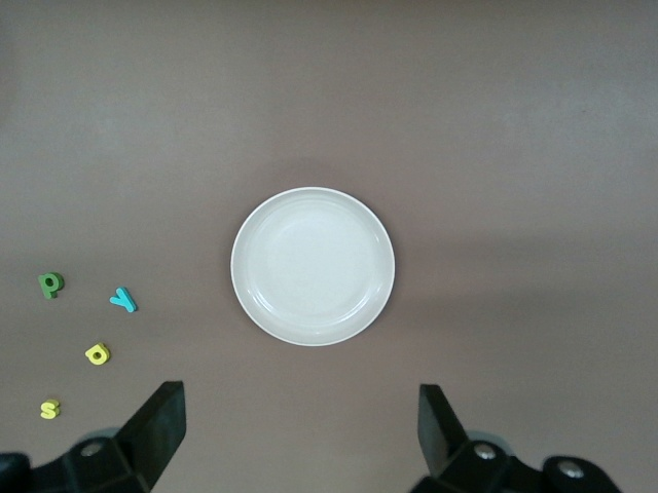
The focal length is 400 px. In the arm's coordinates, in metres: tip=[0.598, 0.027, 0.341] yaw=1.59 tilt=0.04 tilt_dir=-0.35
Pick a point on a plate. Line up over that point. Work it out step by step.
Plate: pixel (314, 261)
Where the gripper would land: (324, 254)
Gap right in the picture ≈ -0.012 m
Gap up in the picture ≈ -0.009 m
Picture right, in the arm's axes = (cos(yaw), sin(yaw)) = (cos(1.59), sin(1.59)) = (-0.019, 1.000)
Picture up, in the arm's axes = (-sin(yaw), cos(yaw)) = (-1.000, -0.019)
Move = gap right × picture right + gap up × picture up = -0.012 × (-0.019, 1.000) + (-0.009) × (-1.000, -0.019) = (0.009, -0.012) m
New position = tip + move = (0.598, 0.027) + (0.009, -0.012) = (0.607, 0.015) m
Length of the move = √(0.009² + (-0.012)²) = 0.015 m
Lined up before moving (within 0.02 m)? 0.015 < 0.02, so yes
